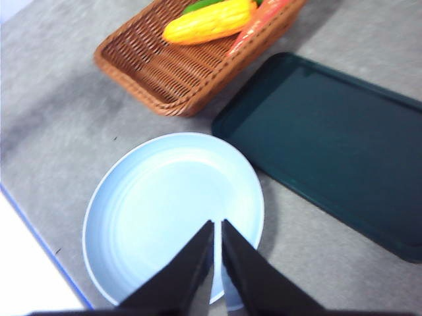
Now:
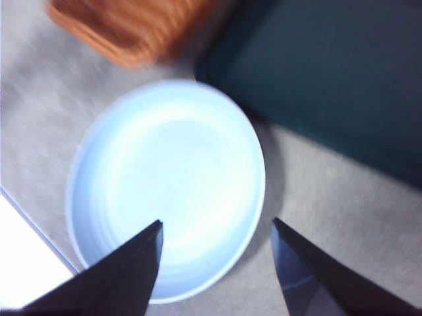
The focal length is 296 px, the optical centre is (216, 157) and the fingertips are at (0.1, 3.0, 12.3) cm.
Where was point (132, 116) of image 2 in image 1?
[155, 155]
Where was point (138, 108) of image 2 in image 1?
[161, 149]
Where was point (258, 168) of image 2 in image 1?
[258, 209]
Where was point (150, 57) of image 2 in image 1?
[182, 111]
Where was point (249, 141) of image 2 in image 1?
[252, 187]
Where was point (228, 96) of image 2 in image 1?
[237, 150]
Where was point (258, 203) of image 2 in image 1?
[255, 239]
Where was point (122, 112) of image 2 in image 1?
[147, 151]
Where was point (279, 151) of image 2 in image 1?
[274, 201]
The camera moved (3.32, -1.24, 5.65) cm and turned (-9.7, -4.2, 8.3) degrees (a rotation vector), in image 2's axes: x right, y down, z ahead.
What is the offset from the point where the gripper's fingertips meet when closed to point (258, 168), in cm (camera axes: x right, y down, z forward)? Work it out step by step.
Same point in image 1: (258, 209)
Lens distortion: small
Without the rotation = (258, 209) rotated by (9.7, 4.2, -8.3) degrees = (283, 151)
Parallax in x = 283 - 258 = 25 px
Pixels from centre = 283 - 216 = 67 px
Depth = (focal length * move right - pixels from centre * move ahead) / parallax = (296 * 3.32 - 67 * 5.65) / 25 = (982.72 - 378.55) / 25 = 604.17 / 25 = 24.2 cm
Right of the camera = (x - centre x) * depth / focal length = (258 - 216) * 24.2 / 296 = 3.4 cm
Down from the camera = (y - centre y) * depth / focal length = (168 - 157) * 24.2 / 296 = 0.9 cm
From the fingertips = (right, down, depth) - fingertips = (3.4, 0.9, 24.2) - (0.1, 3.0, 12.3) = (3.3, -2.1, 11.9) cm
Would closing now pinch that exact spot? no
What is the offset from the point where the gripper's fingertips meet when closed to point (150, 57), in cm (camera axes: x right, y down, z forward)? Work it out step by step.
Same point in image 1: (182, 111)
Lens distortion: small
Without the rotation = (182, 111) rotated by (9.7, 4.2, -8.3) degrees = (193, 63)
Parallax in x = 193 - 150 = 43 px
Pixels from centre = 193 - 216 = -23 px
Depth = (focal length * move right - pixels from centre * move ahead) / parallax = (296 * 3.32 - (-23) * 5.65) / 43 = (982.72 - (-129.95)) / 43 = 1112.67 / 43 = 25.9 cm
Right of the camera = (x - centre x) * depth / focal length = (150 - 216) * 25.9 / 296 = -5.8 cm
Down from the camera = (y - centre y) * depth / focal length = (57 - 157) * 25.9 / 296 = -8.8 cm
From the fingertips = (right, down, depth) - fingertips = (-5.8, -8.8, 25.9) - (0.1, 3.0, 12.3) = (-5.9, -11.8, 13.6) cm
Would closing now pinch that exact spot? no
